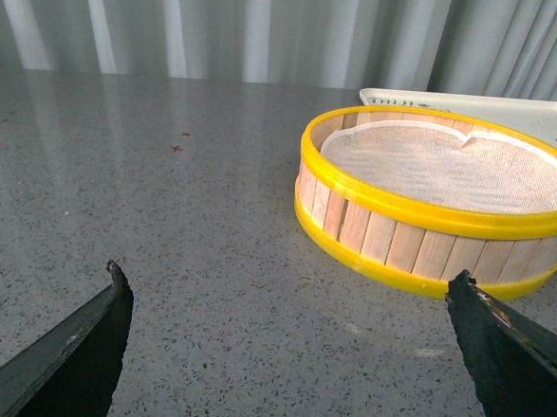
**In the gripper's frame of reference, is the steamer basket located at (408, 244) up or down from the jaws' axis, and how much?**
down: 7.0 cm

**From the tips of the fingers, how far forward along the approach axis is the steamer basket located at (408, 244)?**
~12.3 cm

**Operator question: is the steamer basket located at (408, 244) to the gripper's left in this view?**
no

